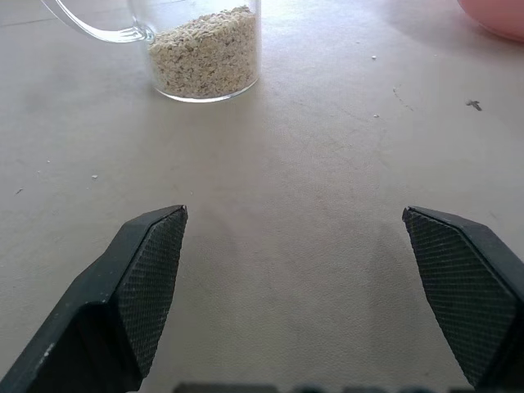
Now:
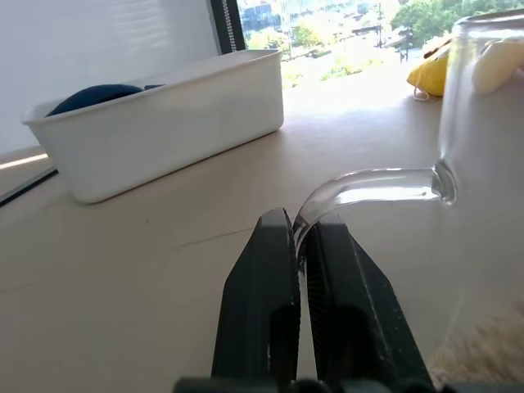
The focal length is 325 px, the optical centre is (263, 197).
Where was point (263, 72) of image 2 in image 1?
out of view
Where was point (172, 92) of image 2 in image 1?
out of view
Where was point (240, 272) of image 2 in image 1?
on the gripper
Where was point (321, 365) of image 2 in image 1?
on the gripper
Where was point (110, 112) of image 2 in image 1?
out of view
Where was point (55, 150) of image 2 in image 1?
out of view
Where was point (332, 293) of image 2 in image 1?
on the gripper
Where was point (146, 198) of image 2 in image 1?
out of view
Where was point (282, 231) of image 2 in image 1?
on the gripper
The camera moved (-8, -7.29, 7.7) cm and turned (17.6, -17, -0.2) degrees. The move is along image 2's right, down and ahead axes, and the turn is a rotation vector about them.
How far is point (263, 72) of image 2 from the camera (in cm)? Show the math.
In image 1: out of view, so can't triangulate
Depth ≈ 32.5 cm
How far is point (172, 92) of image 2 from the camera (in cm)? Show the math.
In image 1: out of view, so can't triangulate
Depth ≈ 28.2 cm
